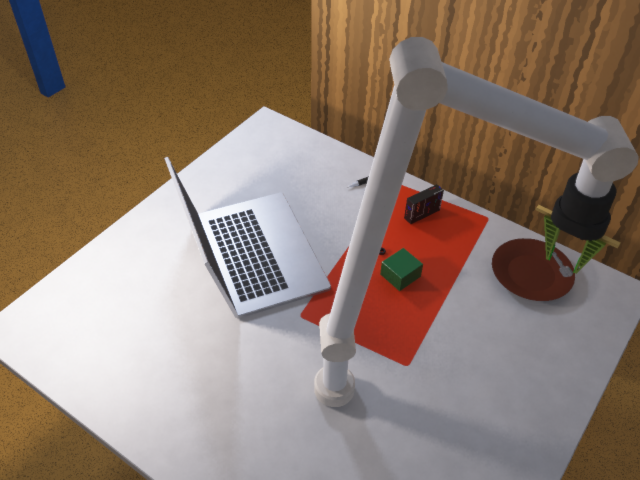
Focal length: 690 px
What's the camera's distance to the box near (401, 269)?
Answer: Approximately 1.53 m.
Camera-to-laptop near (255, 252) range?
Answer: Approximately 1.61 m.
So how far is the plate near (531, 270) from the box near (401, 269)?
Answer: Approximately 0.31 m.
